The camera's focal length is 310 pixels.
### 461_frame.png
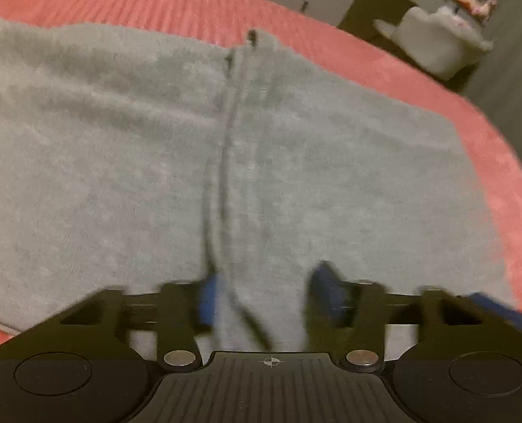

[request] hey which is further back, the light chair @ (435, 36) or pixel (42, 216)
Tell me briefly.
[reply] It would be the light chair @ (435, 36).
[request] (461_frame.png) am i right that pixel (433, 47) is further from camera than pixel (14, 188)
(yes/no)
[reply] Yes
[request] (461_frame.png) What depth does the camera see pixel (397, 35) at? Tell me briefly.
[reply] Somewhere near 1.186 m.
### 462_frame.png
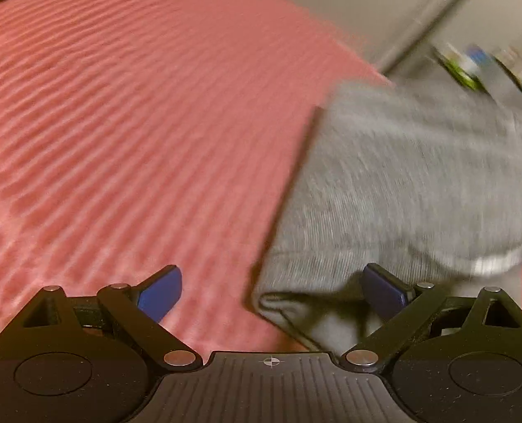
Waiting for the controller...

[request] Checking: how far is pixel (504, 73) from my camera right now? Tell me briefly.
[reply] Depth: 1.076 m.
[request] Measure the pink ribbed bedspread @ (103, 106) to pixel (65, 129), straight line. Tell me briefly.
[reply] It's about 0.038 m.
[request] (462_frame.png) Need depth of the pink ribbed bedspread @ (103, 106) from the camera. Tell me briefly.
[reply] Approximately 0.211 m.
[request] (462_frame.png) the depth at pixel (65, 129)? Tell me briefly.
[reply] The camera is 0.187 m from pixel (65, 129).
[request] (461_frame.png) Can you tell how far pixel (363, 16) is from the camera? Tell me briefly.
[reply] Roughly 1.259 m from the viewpoint.
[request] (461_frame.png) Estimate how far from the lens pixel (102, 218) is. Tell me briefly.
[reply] It's about 0.158 m away.
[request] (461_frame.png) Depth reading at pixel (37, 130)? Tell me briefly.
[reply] 0.160 m.
